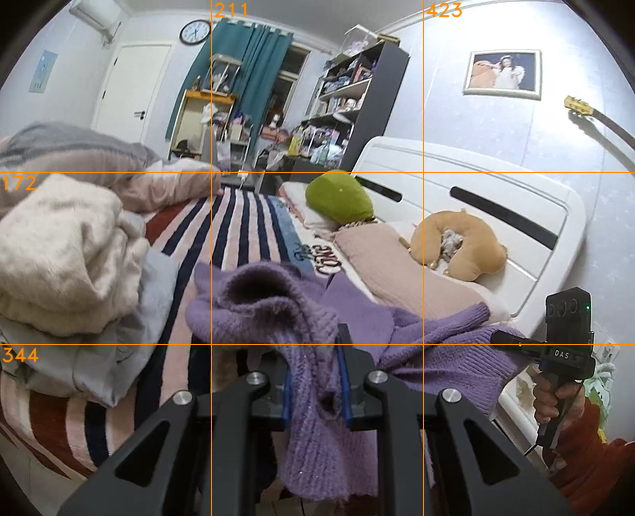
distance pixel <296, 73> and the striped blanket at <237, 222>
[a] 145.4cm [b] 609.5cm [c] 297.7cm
[c]
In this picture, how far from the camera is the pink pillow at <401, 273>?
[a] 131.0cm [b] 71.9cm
[b]
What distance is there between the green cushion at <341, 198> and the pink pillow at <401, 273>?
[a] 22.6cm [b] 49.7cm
[b]
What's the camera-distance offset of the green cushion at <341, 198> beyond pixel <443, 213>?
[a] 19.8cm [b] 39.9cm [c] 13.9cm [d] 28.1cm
[a]
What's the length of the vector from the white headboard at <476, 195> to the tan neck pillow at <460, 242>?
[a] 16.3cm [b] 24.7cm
[b]
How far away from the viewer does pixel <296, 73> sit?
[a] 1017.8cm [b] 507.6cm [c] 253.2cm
[c]
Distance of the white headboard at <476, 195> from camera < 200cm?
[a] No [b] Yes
[b]
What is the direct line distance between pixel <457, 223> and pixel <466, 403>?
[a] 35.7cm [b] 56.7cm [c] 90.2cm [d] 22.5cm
[c]
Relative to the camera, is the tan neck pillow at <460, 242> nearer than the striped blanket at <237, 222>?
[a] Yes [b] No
[a]
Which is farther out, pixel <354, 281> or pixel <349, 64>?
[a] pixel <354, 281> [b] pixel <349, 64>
[b]
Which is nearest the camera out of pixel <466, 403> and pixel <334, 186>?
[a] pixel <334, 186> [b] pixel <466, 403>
[b]
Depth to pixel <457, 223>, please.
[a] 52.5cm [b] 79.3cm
[b]
